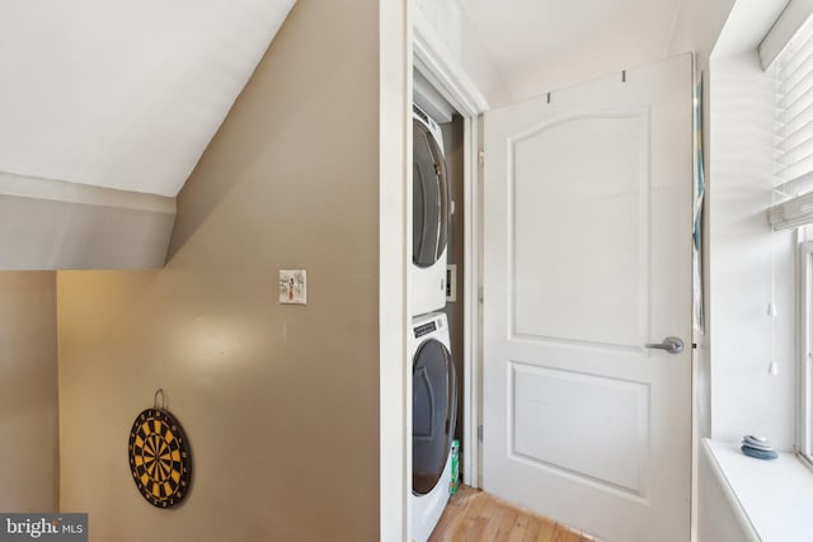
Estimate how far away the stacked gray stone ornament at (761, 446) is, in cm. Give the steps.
Endpoints: (740, 446), (777, 456)
Real size ≈ 11.5 cm
Apparent size = √((777 - 740)² + (456 - 446)²) = 38 px
Focal length ≈ 360 px
Depth = focal length · real size / apparent size = 360 · 11.5 / 38 = 108.9 cm
